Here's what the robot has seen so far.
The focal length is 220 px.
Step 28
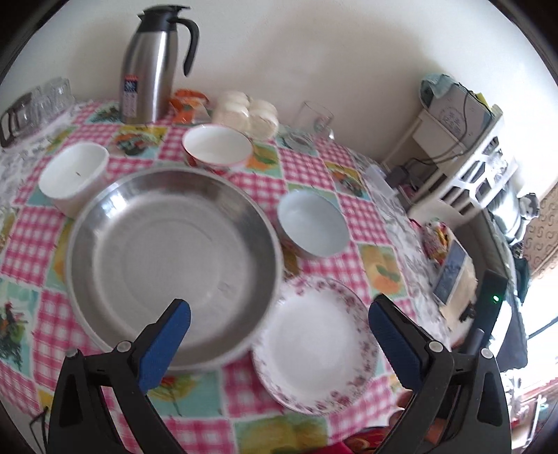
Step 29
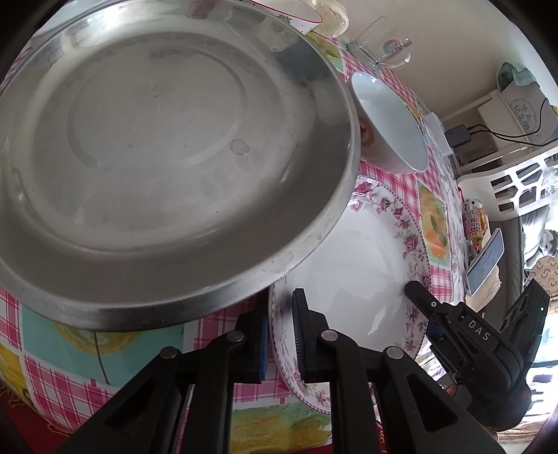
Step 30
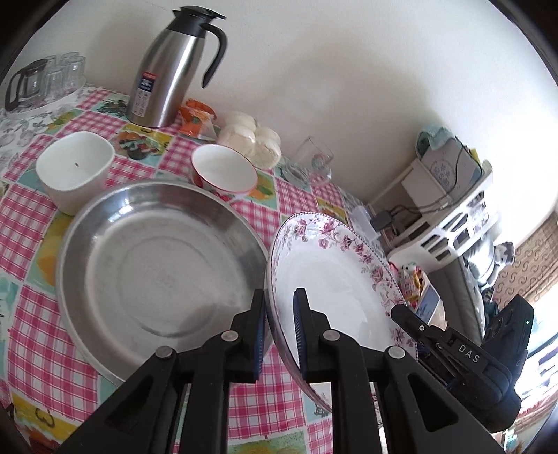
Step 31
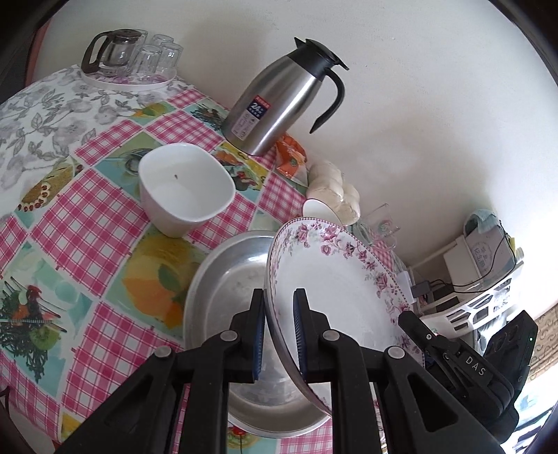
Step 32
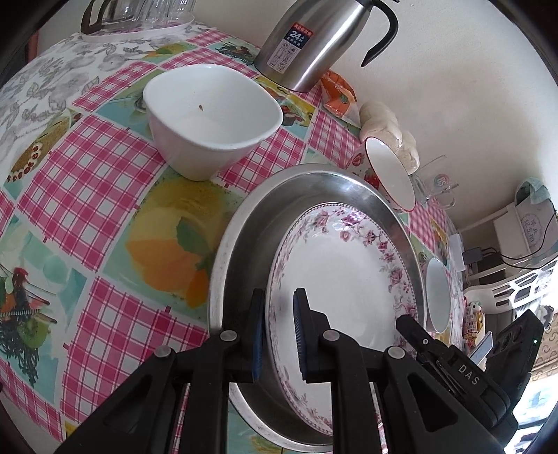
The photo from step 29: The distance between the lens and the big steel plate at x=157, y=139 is 9 centimetres.
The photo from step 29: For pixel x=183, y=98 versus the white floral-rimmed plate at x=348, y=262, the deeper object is the white floral-rimmed plate at x=348, y=262.
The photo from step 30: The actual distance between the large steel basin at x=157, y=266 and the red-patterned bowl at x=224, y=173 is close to 21 centimetres.
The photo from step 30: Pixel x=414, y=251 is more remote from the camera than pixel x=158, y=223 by 39 centimetres.
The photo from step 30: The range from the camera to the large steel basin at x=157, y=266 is 20 centimetres.
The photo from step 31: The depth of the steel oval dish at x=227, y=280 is 22 centimetres.
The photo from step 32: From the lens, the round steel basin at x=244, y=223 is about 11 centimetres away.
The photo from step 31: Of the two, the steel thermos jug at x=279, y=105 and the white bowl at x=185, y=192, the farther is the steel thermos jug.
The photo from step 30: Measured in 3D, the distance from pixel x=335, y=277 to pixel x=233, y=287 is 12 centimetres.
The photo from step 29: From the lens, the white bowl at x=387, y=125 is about 19 centimetres away.
